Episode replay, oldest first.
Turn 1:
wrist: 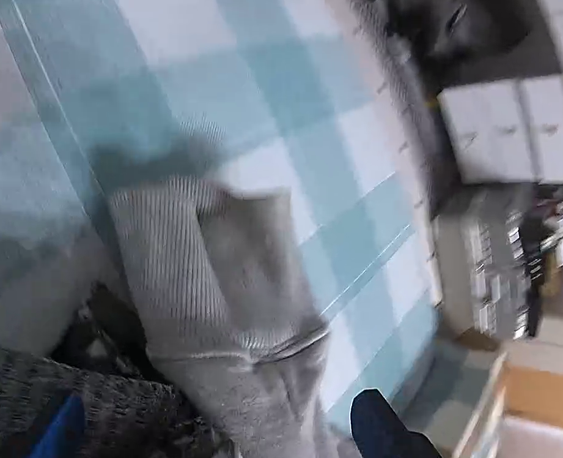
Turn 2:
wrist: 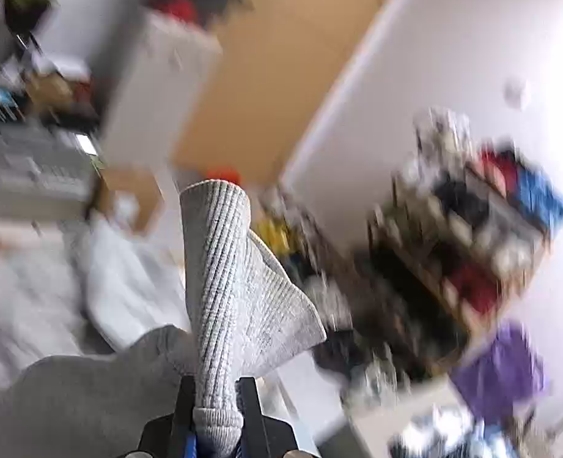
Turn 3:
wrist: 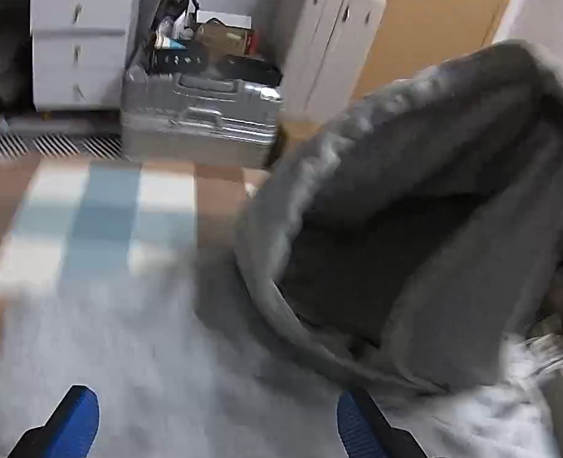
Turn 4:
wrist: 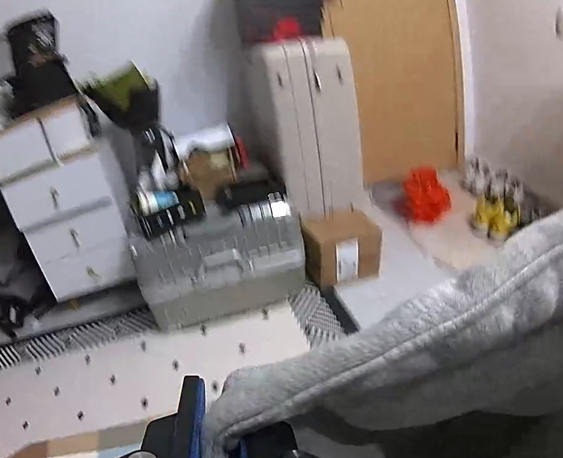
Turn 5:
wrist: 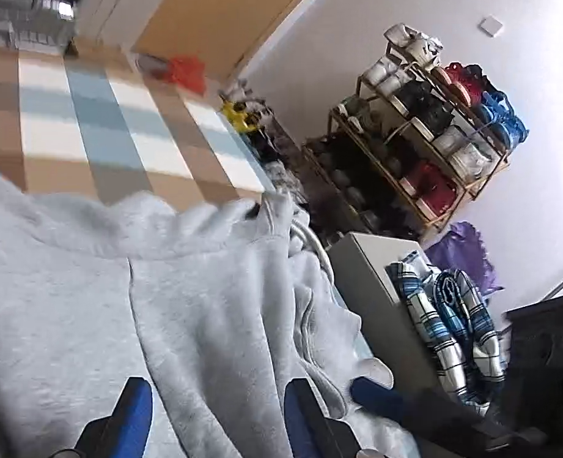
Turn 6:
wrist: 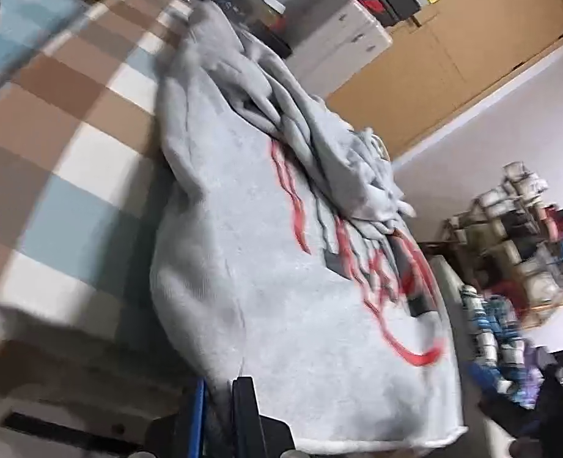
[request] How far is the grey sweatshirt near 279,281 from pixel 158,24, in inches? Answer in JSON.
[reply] {"value_in": 15.4}
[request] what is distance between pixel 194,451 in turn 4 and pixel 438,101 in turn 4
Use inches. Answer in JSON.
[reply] {"value_in": 80.9}
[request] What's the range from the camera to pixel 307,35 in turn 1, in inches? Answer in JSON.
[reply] {"value_in": 11.3}
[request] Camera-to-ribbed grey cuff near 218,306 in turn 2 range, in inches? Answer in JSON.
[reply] {"value_in": 4.1}
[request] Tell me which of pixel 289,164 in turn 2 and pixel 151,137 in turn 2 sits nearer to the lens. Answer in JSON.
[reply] {"value": "pixel 151,137 in turn 2"}
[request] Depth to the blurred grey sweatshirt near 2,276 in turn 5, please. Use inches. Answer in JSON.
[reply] {"value_in": 5.3}
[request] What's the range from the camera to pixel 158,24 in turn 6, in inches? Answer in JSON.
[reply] {"value_in": 17.2}
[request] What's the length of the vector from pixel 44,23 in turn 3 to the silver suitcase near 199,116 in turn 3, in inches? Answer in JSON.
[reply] {"value_in": 24.5}
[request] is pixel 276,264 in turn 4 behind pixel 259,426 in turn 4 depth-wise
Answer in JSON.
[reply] {"value": true}
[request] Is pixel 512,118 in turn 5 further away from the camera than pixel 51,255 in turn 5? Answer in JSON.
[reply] {"value": true}
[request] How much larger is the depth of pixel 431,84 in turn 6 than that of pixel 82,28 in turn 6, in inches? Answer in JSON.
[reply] {"value_in": 69.0}
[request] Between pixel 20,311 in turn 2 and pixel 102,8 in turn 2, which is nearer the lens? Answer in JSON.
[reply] {"value": "pixel 20,311 in turn 2"}
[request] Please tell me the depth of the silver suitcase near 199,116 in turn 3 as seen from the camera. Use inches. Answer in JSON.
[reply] {"value_in": 41.7}
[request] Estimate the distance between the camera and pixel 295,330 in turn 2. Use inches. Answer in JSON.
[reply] {"value_in": 6.2}
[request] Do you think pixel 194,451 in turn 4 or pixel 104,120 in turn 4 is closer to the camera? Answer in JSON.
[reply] {"value": "pixel 194,451 in turn 4"}
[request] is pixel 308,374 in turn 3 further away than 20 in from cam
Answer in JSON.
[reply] {"value": false}
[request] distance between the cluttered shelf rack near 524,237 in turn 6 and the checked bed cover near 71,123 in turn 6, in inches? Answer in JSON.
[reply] {"value_in": 63.7}
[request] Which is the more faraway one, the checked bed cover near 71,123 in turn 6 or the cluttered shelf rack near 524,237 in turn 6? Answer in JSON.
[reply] {"value": "cluttered shelf rack"}
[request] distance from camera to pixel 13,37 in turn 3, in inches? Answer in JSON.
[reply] {"value_in": 40.3}
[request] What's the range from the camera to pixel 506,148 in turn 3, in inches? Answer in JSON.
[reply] {"value_in": 8.2}
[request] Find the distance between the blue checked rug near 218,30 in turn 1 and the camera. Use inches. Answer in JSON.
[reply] {"value_in": 8.5}
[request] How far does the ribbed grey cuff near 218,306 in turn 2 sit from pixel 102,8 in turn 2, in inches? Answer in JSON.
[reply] {"value_in": 64.3}
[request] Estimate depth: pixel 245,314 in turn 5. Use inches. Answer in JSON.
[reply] {"value_in": 9.4}
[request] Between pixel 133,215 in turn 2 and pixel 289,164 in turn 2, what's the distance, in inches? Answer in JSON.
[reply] {"value_in": 47.6}
